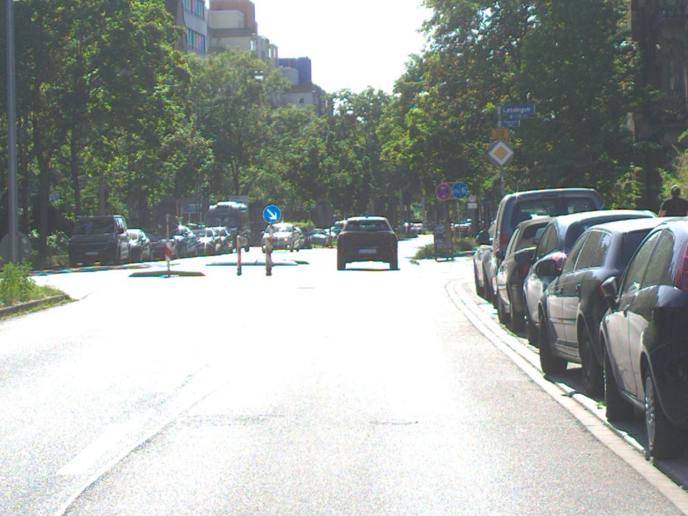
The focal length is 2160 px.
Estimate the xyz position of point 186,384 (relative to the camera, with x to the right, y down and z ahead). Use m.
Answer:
(-1.43, 1.14, 19.63)

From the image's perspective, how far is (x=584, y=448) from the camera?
14535 millimetres

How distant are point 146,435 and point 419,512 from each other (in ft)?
13.3

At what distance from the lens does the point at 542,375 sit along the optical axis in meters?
20.9

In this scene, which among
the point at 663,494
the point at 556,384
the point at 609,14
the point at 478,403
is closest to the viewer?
the point at 663,494

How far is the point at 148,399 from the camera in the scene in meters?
18.1

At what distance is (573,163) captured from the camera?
78917 millimetres

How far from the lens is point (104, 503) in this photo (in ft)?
37.4

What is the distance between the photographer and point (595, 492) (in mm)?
12151

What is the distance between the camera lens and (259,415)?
1680 centimetres

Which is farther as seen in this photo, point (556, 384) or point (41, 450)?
point (556, 384)

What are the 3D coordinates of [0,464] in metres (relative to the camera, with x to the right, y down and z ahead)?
(-2.10, 1.26, 13.24)

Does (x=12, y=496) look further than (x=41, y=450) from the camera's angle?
No

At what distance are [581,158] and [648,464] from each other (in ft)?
217

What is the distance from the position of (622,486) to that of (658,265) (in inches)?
102

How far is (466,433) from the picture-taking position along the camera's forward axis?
50.3 feet

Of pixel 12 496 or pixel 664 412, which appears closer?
pixel 12 496

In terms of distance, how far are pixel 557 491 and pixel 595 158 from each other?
221 feet

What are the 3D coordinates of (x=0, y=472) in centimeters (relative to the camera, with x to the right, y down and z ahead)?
(-207, 128, 1304)

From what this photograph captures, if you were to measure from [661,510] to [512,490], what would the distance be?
1.08m

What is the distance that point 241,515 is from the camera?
36.4 feet

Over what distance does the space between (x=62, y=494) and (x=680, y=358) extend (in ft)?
12.1

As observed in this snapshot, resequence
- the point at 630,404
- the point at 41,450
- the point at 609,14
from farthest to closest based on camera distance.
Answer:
the point at 609,14 > the point at 630,404 > the point at 41,450
